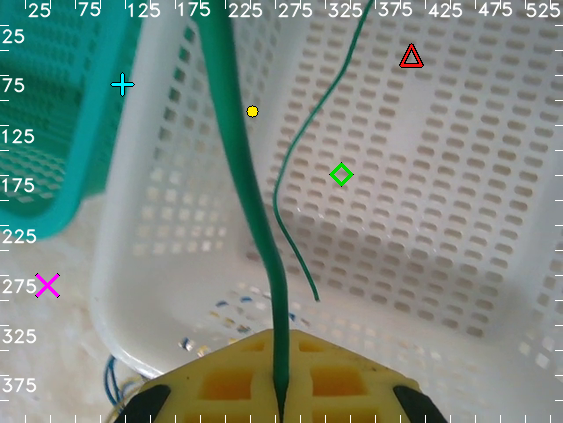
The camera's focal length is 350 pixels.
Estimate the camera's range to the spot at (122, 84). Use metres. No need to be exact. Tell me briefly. 0.18 m or so.
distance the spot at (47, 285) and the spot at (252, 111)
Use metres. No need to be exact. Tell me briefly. It's about 0.25 m.
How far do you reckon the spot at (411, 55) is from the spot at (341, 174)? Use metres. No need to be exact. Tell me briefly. 0.09 m or so.
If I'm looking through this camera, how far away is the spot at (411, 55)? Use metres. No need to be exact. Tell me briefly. Somewhere near 0.23 m.
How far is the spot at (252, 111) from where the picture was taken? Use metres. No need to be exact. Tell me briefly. Maybe 0.24 m.
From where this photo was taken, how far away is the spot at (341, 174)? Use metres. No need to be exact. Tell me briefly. Around 0.24 m.
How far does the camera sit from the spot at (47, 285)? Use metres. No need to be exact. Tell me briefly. Its depth is about 0.31 m.
